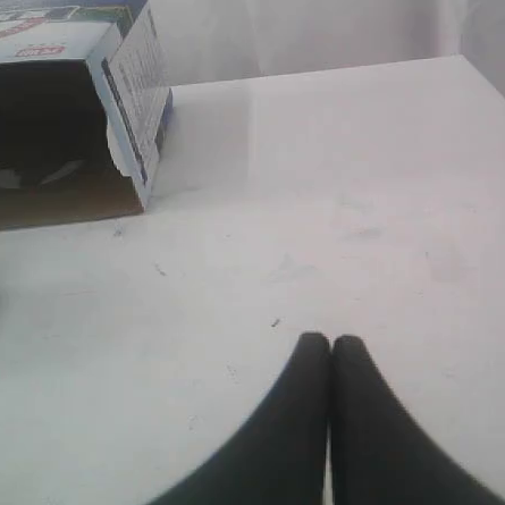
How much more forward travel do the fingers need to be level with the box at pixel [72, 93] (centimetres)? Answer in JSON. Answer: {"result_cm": 32.6}
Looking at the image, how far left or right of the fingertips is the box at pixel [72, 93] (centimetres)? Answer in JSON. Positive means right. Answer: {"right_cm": -18.7}
